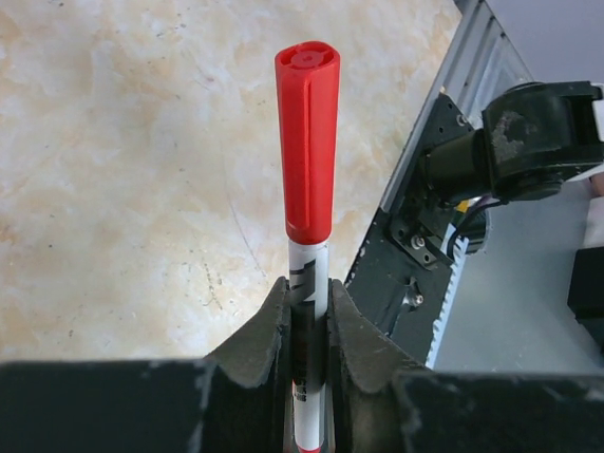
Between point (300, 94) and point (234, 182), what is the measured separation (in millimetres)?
227

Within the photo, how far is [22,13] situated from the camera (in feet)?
0.767

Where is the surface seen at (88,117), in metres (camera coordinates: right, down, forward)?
(-0.126, -0.064, 0.245)

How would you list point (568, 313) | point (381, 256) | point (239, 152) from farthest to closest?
point (568, 313) → point (381, 256) → point (239, 152)

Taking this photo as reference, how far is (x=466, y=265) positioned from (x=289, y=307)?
0.372 m

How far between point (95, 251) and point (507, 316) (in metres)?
0.437

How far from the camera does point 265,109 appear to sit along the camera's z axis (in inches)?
12.70

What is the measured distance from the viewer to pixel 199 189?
0.279 meters

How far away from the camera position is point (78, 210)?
0.767 feet

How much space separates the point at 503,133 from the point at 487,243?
0.605ft

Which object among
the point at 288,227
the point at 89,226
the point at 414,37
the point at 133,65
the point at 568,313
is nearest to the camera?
the point at 288,227

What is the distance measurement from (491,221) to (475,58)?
21.5 centimetres

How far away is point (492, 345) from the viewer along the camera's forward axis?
17.50 inches

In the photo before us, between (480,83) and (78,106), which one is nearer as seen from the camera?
(78,106)

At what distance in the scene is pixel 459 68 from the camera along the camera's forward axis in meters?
0.505

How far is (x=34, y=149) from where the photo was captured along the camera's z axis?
0.226 m

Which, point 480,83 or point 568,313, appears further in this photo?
point 568,313

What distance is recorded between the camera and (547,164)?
0.987 ft

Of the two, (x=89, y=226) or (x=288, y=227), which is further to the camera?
(x=89, y=226)

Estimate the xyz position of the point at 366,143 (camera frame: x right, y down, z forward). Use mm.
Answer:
(61, -77, 385)

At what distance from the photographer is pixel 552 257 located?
563mm

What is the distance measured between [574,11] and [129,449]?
2.257 feet

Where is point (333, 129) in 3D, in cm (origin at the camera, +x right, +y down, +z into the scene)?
(0.6, -1.9, 8.2)
